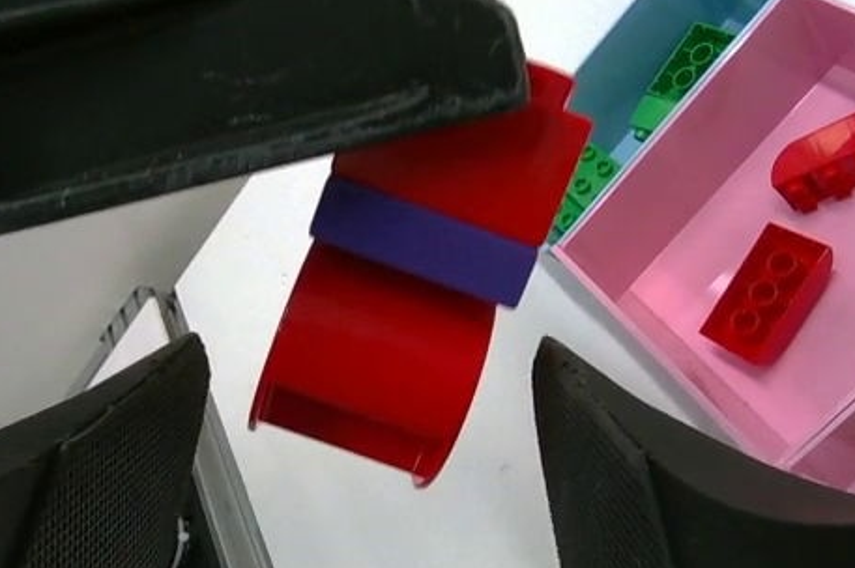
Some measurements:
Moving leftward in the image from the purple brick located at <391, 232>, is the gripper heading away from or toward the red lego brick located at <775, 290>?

Away from.

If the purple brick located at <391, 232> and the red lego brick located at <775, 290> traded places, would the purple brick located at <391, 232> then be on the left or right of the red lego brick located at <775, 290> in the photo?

Right.

